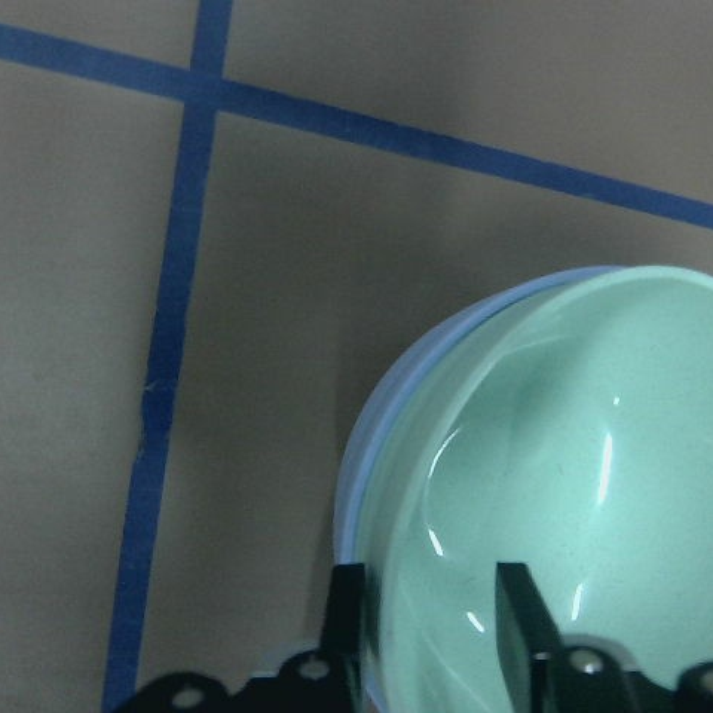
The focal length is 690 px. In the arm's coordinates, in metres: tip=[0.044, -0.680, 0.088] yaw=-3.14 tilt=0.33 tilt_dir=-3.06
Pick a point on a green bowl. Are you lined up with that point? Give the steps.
Green bowl: pixel (614, 438)
Where the gripper would land: (334, 504)
Error right in the image ≈ 0.098 m
Error up in the image ≈ 0.020 m
Image right, in the arm's axes = (cos(yaw), sin(yaw)) = (cos(-3.14), sin(-3.14)) = (-1.000, -0.002)
Image up, in the arm's axes = (-sin(yaw), cos(yaw)) = (0.002, -1.000)
Move = error right × image right + error up × image up = 0.098 × (-1.000, -0.002) + 0.020 × (0.002, -1.000) = (-0.098, -0.020) m
New position = tip + move = (0.044, -0.680) + (-0.098, -0.020) = (-0.054, -0.700) m
Distance to move = √((-0.098)² + (-0.020)²) = 0.100 m
Lined up (within 0.02 m)? 0.100 ≥ 0.02, so no
